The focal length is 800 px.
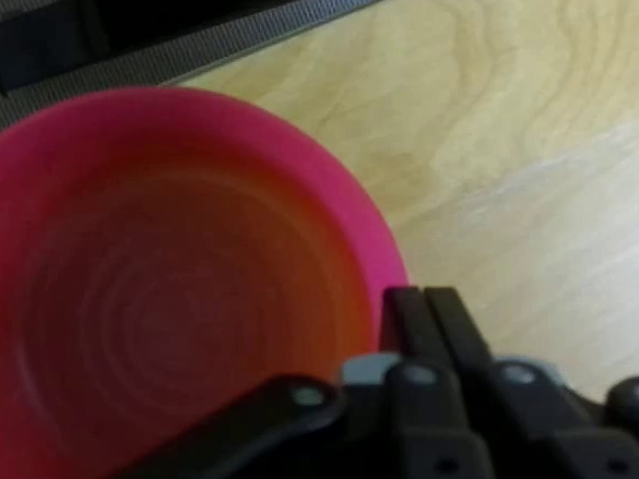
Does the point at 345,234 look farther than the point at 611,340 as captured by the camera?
No

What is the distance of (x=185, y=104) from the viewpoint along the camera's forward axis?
17.7cm

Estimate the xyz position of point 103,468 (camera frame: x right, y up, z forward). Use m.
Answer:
(-0.052, -0.056, 0.189)

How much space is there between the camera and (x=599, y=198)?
0.264m

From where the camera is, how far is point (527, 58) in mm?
260

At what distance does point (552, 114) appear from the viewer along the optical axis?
0.261 m

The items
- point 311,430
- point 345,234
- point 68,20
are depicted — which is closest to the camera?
point 311,430

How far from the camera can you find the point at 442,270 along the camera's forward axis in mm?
253

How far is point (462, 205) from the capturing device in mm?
255

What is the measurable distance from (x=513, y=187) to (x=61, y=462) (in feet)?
0.520

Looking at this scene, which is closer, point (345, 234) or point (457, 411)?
point (457, 411)

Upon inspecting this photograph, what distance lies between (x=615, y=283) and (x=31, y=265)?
181 millimetres

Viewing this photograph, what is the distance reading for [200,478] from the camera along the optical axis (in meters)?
0.099

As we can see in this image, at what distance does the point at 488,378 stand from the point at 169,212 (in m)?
0.093

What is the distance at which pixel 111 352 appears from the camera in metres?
0.192

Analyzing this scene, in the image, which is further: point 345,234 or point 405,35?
point 405,35

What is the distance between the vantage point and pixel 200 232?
19.3 centimetres

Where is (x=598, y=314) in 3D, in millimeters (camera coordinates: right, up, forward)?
(89, -24, 263)

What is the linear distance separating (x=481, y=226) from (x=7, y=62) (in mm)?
731

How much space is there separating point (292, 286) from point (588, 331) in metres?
0.115

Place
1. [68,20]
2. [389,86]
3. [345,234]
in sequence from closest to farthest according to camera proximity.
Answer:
[345,234] < [389,86] < [68,20]

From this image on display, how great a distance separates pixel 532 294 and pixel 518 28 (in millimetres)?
84

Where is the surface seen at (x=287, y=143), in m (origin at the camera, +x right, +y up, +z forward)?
(-0.007, 0.022, 0.181)
